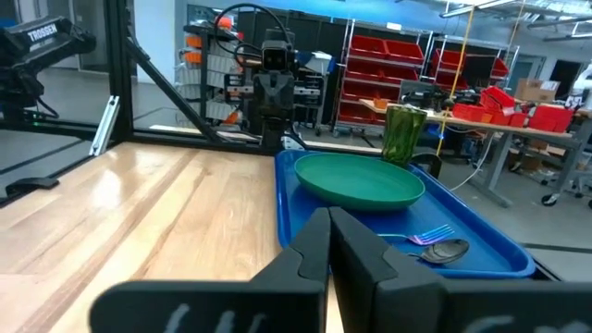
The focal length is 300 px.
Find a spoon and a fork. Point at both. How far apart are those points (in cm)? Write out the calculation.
Spoon: pixel (445, 251), depth ~ 39.8 cm
Fork: pixel (430, 237), depth ~ 45.1 cm
Offset across the image ~ 0.7 cm
Depth offset = 45.1 - 39.8 = 5.3 cm
Total distance = sqrt(offset across the image**2 + depth offset**2) = sqrt(0.7**2 + 5.3**2) = 5.3 cm
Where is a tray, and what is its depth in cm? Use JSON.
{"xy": [496, 259], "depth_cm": 42.4}
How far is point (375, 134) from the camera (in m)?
3.871
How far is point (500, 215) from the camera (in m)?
2.550
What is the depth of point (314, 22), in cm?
381.3
